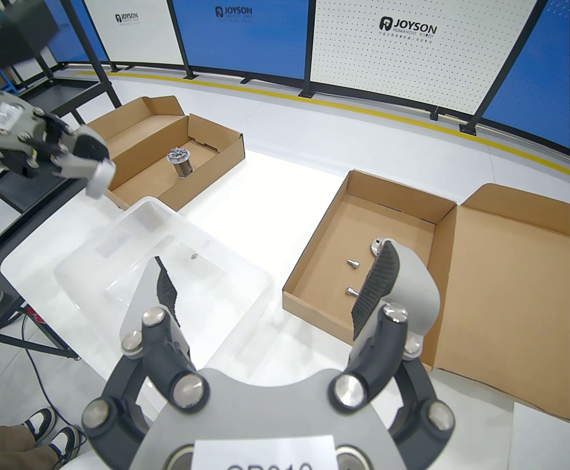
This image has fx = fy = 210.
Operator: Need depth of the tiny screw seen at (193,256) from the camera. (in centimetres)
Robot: 40.8
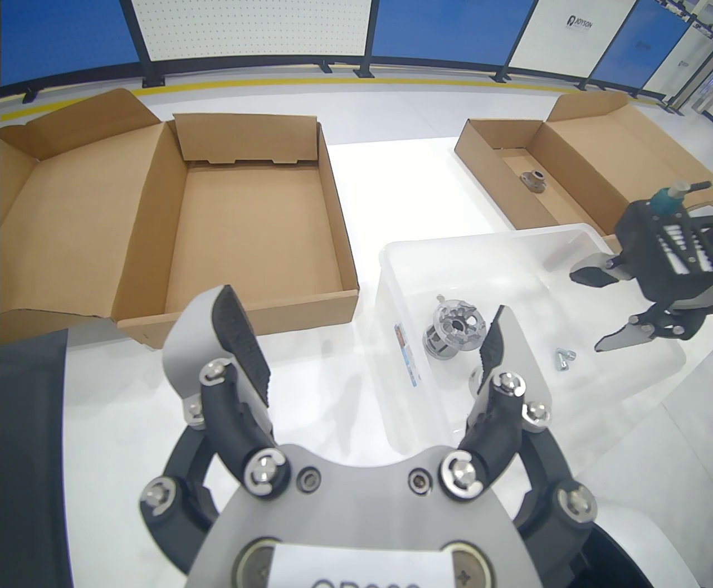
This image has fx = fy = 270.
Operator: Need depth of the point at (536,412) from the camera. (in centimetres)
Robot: 7.7
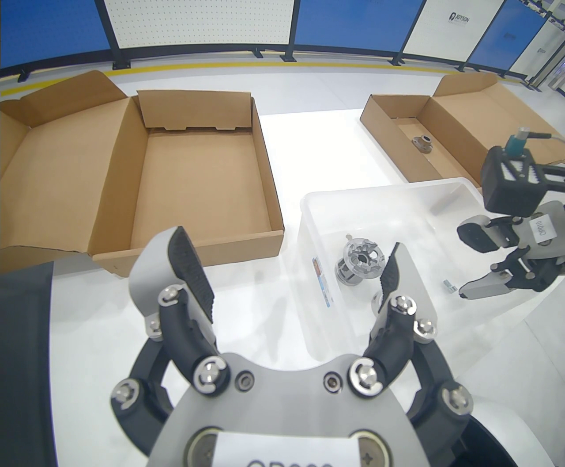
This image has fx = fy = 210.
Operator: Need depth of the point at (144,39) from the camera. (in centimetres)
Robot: 121.6
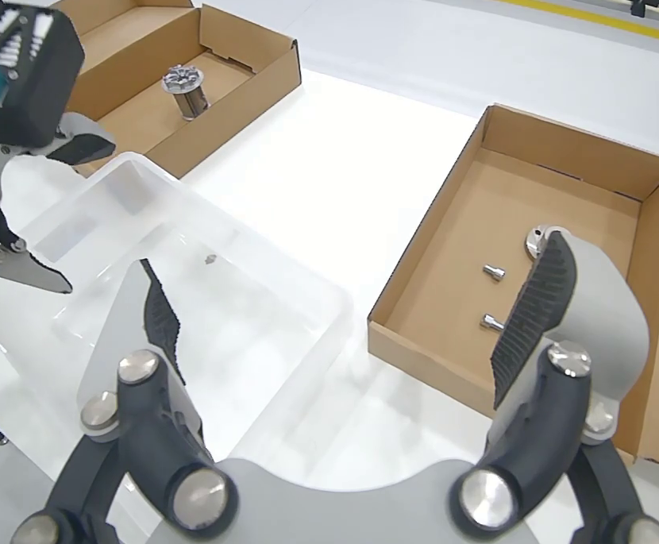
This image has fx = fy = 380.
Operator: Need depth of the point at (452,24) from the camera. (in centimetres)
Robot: 129.4
